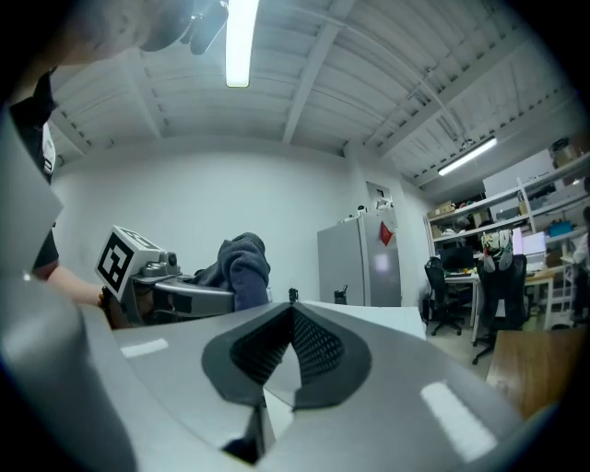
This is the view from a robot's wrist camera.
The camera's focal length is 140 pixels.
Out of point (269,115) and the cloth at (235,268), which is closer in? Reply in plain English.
The cloth at (235,268) is closer to the camera.
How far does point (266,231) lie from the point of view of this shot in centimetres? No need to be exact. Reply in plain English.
Looks like 132 cm.
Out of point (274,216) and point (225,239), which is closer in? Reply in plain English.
Pretty sure it's point (225,239).
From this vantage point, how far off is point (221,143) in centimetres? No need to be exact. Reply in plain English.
About 138 cm from the camera.
